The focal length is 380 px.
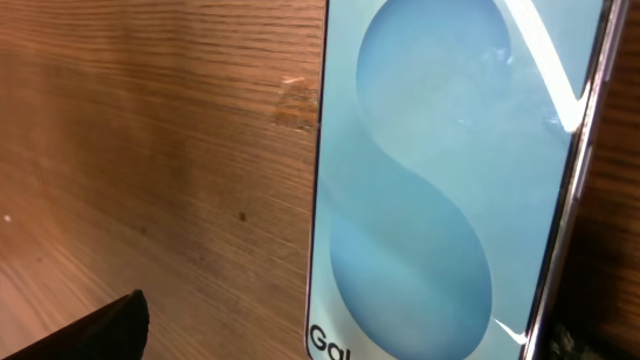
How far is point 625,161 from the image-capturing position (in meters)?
0.077

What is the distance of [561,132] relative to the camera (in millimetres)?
68

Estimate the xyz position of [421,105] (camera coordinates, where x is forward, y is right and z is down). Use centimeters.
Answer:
(8.6, 2.3, -1.7)

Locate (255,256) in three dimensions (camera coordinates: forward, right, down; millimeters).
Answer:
(153, -25, 31)

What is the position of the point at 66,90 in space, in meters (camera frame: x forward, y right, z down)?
(0.228, -0.151, -0.053)

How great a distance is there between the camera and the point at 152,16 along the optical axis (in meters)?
0.164

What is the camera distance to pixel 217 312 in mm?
176

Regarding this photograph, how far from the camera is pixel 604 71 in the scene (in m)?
0.063

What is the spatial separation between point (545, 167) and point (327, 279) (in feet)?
0.232

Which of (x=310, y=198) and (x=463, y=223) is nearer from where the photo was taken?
(x=463, y=223)

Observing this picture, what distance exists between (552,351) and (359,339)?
51 millimetres

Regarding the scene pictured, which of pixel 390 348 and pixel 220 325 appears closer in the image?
pixel 390 348

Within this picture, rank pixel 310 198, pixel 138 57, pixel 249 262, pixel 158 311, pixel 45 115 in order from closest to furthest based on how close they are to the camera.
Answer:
pixel 310 198, pixel 249 262, pixel 138 57, pixel 158 311, pixel 45 115

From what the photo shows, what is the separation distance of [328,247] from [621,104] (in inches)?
3.16

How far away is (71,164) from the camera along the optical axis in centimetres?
24.2

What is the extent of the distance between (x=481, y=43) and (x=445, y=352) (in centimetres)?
7.1

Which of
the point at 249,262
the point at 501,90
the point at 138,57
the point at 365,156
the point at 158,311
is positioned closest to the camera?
the point at 501,90

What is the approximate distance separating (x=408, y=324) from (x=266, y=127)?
80 millimetres

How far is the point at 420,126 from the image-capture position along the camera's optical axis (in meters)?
0.087

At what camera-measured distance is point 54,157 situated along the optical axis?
25.7 cm

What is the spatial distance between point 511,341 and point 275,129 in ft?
0.309

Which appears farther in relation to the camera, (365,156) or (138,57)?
(138,57)

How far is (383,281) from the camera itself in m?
0.101
